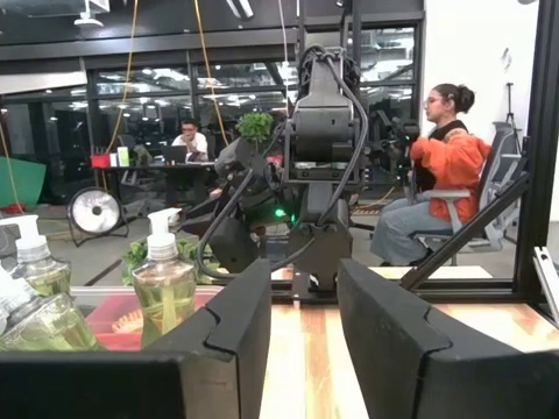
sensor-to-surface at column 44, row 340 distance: 1.0 ft.
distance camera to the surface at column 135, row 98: 15.5 ft.
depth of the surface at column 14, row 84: 15.7 ft.
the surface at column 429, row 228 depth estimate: 7.1 ft.
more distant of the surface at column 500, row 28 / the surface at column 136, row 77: The surface at column 136, row 77.
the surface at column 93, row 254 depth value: 12.3 ft.
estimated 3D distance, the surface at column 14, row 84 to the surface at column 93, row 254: 9.2 ft.
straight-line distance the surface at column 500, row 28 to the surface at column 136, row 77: 13.3 ft.
